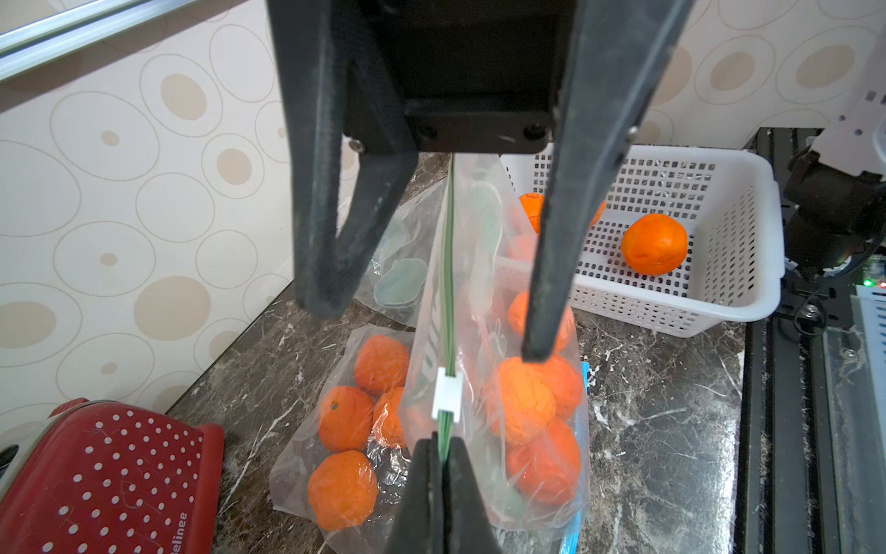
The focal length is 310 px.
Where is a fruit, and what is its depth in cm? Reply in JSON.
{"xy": [346, 406], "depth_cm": 36.6}
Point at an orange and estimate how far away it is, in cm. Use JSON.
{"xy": [343, 485], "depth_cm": 32.1}
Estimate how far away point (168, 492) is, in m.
0.34
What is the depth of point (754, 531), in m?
0.27
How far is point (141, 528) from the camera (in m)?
0.30
